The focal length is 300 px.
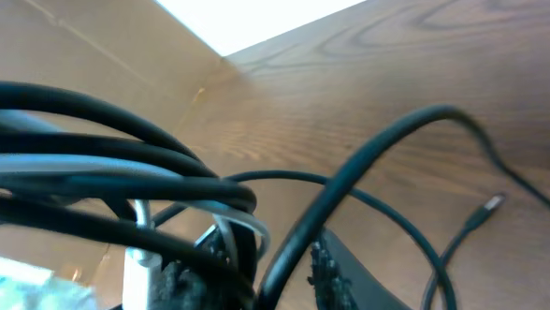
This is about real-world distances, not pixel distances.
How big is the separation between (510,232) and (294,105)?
374mm

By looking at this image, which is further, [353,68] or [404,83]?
[353,68]

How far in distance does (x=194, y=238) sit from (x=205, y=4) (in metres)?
0.609

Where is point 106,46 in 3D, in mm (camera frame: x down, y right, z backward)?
(-297, -463, -802)

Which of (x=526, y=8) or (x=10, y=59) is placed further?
(x=10, y=59)

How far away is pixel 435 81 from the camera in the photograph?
1.173 ft

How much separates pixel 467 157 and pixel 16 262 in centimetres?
99.7

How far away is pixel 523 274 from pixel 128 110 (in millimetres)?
896

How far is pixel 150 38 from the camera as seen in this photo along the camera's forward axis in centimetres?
86.6

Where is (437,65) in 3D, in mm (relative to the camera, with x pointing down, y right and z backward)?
(-108, 194, -367)

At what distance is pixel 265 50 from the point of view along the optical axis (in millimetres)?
776

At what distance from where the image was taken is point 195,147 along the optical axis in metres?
0.785

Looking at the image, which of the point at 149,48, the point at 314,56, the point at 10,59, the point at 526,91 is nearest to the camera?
the point at 526,91

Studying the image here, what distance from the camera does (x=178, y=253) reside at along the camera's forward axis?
69 mm

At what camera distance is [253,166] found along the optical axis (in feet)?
1.785

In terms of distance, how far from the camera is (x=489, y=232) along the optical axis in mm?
249

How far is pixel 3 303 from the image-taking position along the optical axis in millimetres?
744

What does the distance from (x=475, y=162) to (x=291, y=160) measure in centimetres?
24.9

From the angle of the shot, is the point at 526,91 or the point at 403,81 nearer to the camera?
the point at 526,91

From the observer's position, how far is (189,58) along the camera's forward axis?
941mm

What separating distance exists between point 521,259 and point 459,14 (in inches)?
11.75

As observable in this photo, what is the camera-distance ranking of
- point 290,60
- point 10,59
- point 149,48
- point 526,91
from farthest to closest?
point 149,48, point 10,59, point 290,60, point 526,91

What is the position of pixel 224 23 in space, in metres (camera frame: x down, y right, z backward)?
(-0.369, -0.141, -0.840)
